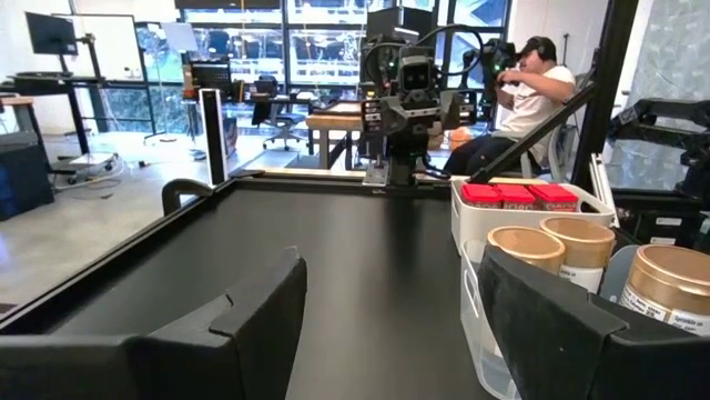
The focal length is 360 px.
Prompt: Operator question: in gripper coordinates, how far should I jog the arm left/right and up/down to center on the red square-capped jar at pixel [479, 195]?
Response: 15.6 cm to the right and 10.2 cm down

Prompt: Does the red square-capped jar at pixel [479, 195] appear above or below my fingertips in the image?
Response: above

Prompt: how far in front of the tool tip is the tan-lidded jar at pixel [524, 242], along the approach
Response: about 14.6 cm

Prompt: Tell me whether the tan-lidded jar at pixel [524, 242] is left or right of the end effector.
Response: right

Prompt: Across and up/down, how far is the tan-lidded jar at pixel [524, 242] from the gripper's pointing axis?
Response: 11.3 cm to the right and 6.3 cm down

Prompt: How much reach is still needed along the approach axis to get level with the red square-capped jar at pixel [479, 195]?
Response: about 37.5 cm

